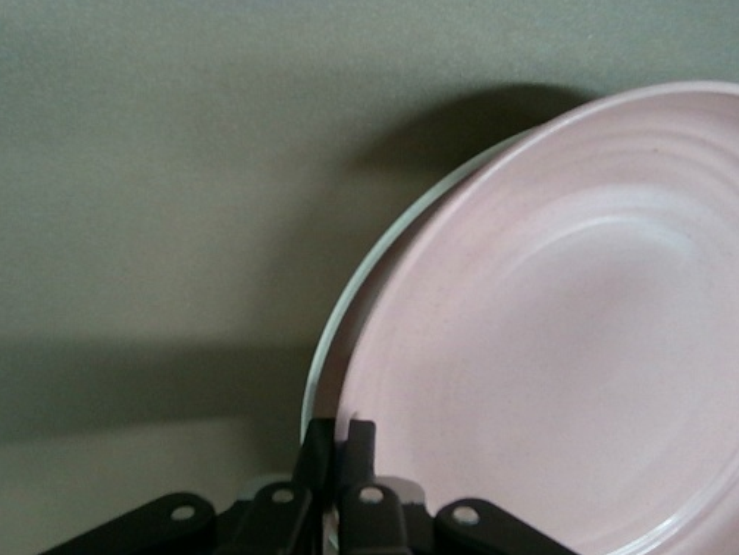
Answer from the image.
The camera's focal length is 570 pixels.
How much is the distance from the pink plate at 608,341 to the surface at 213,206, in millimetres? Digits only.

140

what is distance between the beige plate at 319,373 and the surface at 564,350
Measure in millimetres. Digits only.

87

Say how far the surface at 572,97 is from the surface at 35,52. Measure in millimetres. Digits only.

156

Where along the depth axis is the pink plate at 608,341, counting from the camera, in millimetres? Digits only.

198

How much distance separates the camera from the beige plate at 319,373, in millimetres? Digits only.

167

